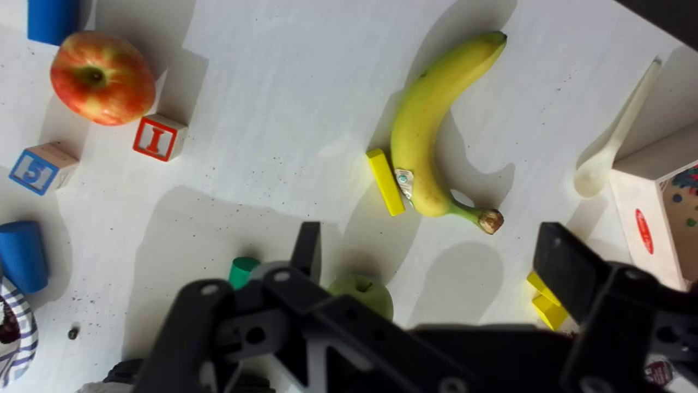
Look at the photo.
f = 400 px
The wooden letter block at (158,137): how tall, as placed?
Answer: approximately 3.1 cm
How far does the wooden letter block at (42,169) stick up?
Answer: approximately 3.2 cm
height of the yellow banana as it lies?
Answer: approximately 3.7 cm
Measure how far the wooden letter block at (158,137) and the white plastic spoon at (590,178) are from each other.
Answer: approximately 41.7 cm
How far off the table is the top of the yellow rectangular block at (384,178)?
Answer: approximately 2.7 cm
